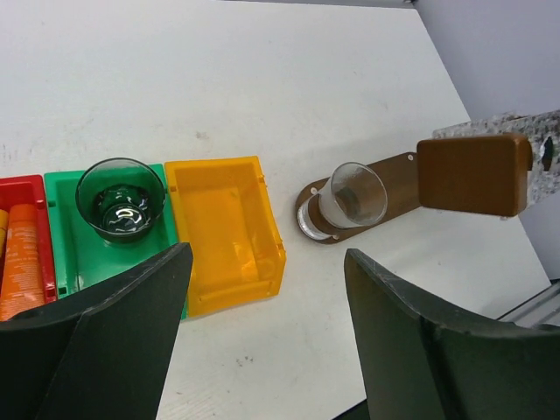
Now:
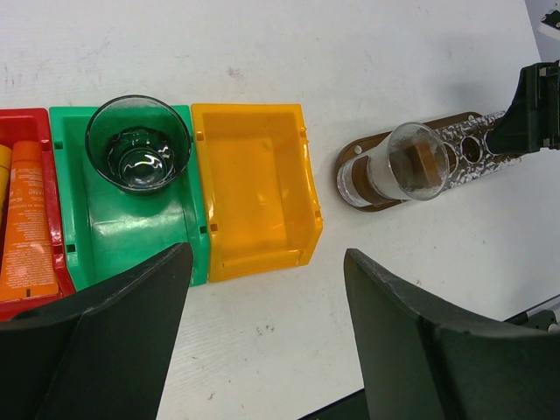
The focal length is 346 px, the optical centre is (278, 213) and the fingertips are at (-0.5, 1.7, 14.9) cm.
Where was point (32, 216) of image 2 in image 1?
[27, 268]
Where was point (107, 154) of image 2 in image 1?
[94, 208]
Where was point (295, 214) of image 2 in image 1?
[262, 250]
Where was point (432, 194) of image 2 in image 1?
[377, 220]
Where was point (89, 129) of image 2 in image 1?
[79, 186]
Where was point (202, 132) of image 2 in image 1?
[175, 185]
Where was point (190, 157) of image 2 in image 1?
[164, 206]
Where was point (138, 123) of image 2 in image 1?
[120, 181]
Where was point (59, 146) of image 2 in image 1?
[52, 204]
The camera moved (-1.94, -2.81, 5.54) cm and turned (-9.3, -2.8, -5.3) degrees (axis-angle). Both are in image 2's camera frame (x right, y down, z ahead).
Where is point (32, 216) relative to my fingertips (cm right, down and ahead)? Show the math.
In image 1: (27, 268)
Lens distortion: small
Without the rotation = (27, 268) rotated by (9.3, 2.8, 5.3) degrees = (52, 189)
Shift in y = 189 - 216 = -27 px
Pixels from centre = 189 - 213 = -24 px
Depth = (focal length * move down - pixels from centre * move ahead) / shift = (346 * (-2.81) - (-24) * 5.54) / (-27) = (-972.26 - (-132.96)) / (-27) = -839.3 / (-27) = 31.1 cm
Right of the camera ≈ -22.4 cm
Down from the camera ≈ 0.2 cm
From the fingertips = (right, down, depth) - fingertips = (-22.4, 0.2, 31.1) - (-0.5, 1.7, 14.9) = (-21.9, -1.5, 16.2) cm
Between the fingers? no
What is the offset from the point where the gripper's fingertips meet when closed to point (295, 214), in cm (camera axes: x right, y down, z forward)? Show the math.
In image 1: (262, 250)
Lens distortion: small
Without the rotation = (262, 250) rotated by (9.3, 2.8, 5.3) degrees = (278, 193)
Shift in y = 193 - 214 = -21 px
Pixels from centre = 193 - 213 = -20 px
Depth = (focal length * move down - pixels from centre * move ahead) / shift = (346 * (-2.81) - (-20) * 5.54) / (-21) = (-972.26 - (-110.8)) / (-21) = -861.46 / (-21) = 41.0 cm
Right of the camera = (x - centre x) * depth / focal length = (295 - 278) * 41.0 / 346 = 2.0 cm
Down from the camera = (y - centre y) * depth / focal length = (214 - 213) * 41.0 / 346 = 0.1 cm
From the fingertips = (right, down, depth) - fingertips = (2.0, 0.1, 41.0) - (-0.5, 1.7, 14.9) = (2.5, -1.6, 26.1) cm
Between the fingers? no
